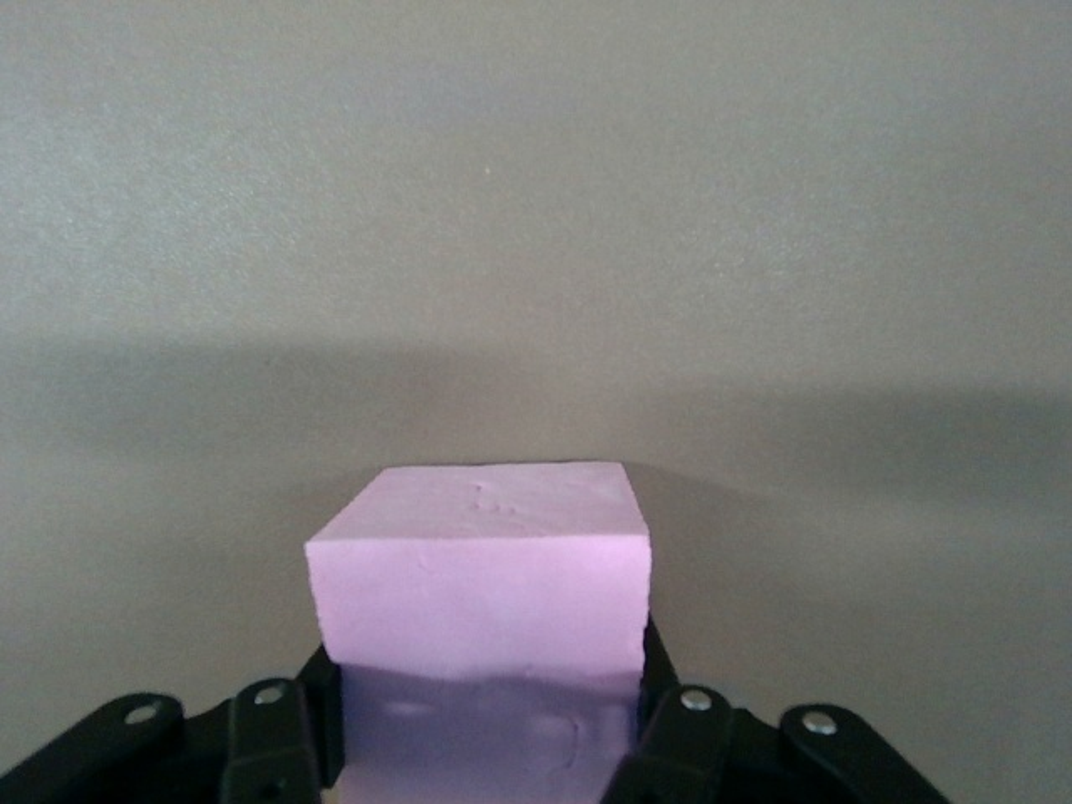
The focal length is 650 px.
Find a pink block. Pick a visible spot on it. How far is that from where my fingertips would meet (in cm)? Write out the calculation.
Where the fingertips would meet: at (500, 654), depth ≈ 16.4 cm
Pink block: at (481, 590), depth ≈ 11.5 cm
Ahead = object depth - fingertip depth = 11.5 - 16.4 = -4.9 cm
Right of the fingertips ≈ 0.0 cm
Down from the fingertips ≈ -3.0 cm
Total distance = √(ahead² + right² + down²) = √((-4.9)² + 0.0² + (-3.0)²) = 5.7 cm
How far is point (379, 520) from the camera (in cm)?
12.6
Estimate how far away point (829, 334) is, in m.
0.169
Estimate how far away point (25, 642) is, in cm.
18.5
